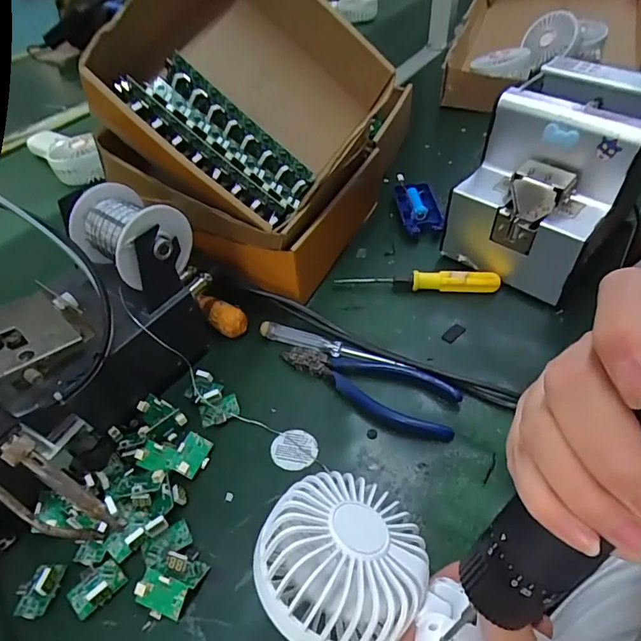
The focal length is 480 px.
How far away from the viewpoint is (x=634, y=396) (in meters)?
0.143

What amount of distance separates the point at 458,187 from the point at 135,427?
1.139 ft

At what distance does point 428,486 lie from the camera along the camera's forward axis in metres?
0.335

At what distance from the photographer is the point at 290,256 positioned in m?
0.414

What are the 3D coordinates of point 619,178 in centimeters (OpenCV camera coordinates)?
(24.6, -11.7, 39.2)

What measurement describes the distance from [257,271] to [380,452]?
0.648 feet

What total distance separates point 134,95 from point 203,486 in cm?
30.6

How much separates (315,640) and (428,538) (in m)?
0.119

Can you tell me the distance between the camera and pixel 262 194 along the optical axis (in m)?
0.397

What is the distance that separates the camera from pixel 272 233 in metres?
0.396

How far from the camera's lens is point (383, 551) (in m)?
0.239

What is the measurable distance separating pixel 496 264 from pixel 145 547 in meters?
0.375

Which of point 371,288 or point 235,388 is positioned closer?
point 235,388

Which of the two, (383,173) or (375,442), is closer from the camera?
(375,442)

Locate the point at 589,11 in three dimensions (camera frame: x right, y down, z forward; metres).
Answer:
(0.565, -0.651, 1.005)

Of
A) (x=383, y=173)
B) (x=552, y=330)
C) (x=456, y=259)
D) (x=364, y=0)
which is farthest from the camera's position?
(x=364, y=0)

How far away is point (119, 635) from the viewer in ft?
0.932

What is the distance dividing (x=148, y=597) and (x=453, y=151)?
0.610 meters

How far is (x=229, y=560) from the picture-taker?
0.309 m

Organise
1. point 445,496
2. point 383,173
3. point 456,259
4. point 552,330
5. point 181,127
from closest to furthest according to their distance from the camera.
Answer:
1. point 445,496
2. point 181,127
3. point 552,330
4. point 456,259
5. point 383,173

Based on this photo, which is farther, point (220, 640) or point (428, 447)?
point (428, 447)

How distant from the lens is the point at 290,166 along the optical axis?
16.86 inches

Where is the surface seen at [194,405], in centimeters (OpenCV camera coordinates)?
(-10.1, 6.8, 38.5)
